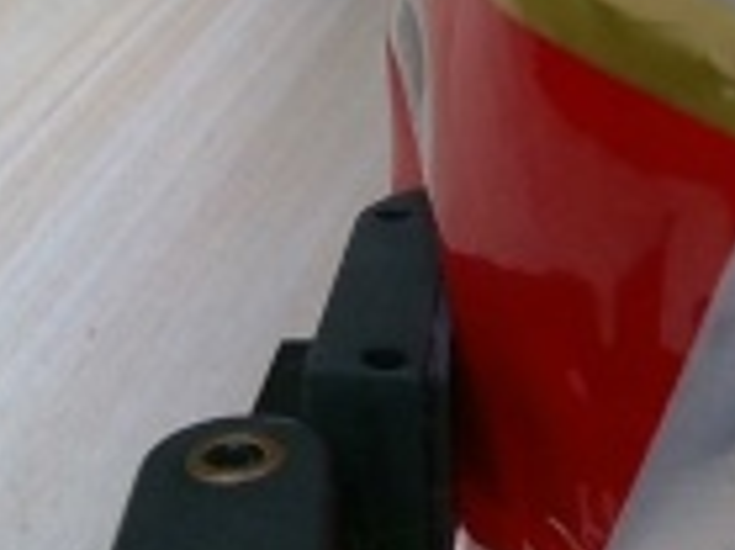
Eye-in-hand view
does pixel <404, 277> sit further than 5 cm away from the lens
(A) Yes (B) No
A

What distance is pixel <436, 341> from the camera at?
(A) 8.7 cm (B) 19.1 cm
A

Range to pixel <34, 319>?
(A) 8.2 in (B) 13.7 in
A

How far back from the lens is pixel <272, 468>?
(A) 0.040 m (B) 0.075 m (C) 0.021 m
B

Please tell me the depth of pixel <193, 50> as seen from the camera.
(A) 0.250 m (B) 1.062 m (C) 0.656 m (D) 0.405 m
A

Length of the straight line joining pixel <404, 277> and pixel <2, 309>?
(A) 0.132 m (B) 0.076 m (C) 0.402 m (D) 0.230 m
A

